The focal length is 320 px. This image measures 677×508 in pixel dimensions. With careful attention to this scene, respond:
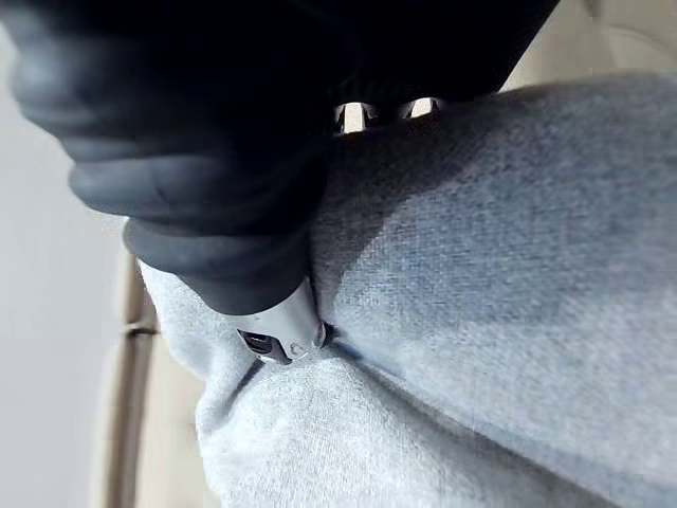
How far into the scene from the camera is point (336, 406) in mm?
91

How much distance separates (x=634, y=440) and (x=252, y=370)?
0.350ft

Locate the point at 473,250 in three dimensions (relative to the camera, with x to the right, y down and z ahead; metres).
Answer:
(0.029, -0.003, 0.065)

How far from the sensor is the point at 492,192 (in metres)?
0.062

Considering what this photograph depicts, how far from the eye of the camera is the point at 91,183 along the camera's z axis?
5.2cm

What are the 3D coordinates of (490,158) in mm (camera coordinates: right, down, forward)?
(31, -21, 62)

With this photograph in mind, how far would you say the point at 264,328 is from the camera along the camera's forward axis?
0.279 ft

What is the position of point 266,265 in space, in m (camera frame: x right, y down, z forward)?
(-0.014, 0.000, 0.068)

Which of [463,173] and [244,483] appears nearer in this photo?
[463,173]

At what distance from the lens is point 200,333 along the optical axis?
4.38 inches

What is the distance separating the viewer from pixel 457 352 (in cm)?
7.1

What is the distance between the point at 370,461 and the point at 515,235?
0.065 meters

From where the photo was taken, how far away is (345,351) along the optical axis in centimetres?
9.9

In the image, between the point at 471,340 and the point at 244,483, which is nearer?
the point at 471,340

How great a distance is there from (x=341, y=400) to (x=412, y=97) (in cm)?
7.9

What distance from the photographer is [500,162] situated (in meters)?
0.061

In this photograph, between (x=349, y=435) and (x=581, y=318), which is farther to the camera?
(x=349, y=435)

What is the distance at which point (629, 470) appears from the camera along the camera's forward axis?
0.190 feet

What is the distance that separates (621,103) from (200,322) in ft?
0.386

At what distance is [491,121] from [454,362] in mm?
51

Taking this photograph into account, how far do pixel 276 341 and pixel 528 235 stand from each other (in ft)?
0.223
